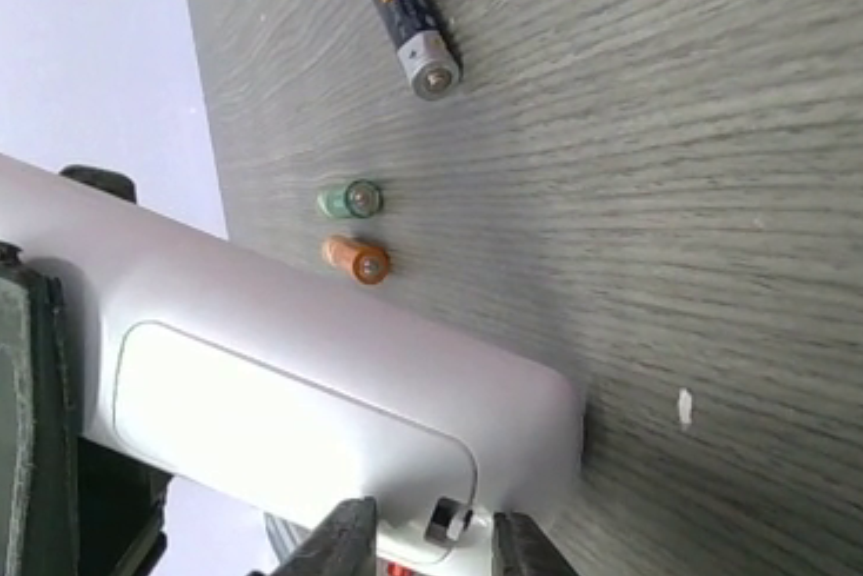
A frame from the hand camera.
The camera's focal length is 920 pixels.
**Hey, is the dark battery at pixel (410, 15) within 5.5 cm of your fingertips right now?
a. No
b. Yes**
a. No

